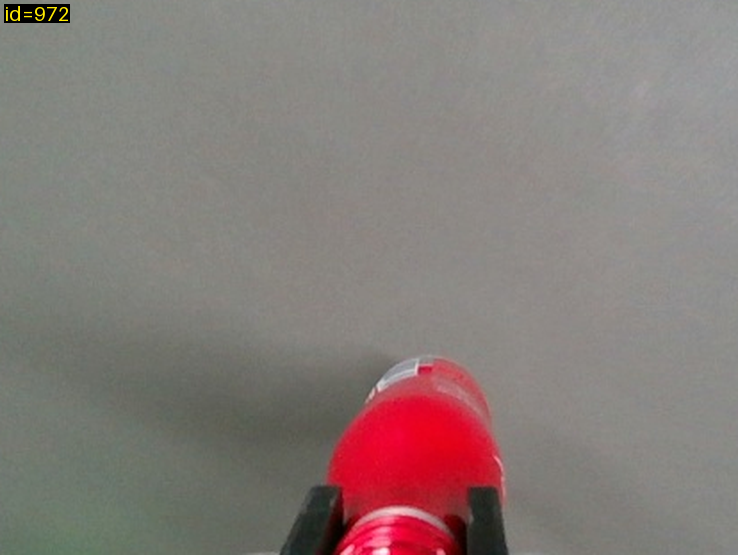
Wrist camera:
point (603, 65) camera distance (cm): 37
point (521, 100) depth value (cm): 38
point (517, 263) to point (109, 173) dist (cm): 24
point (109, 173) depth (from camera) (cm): 42
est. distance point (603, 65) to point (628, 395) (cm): 19
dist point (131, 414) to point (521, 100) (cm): 30
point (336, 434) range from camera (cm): 42
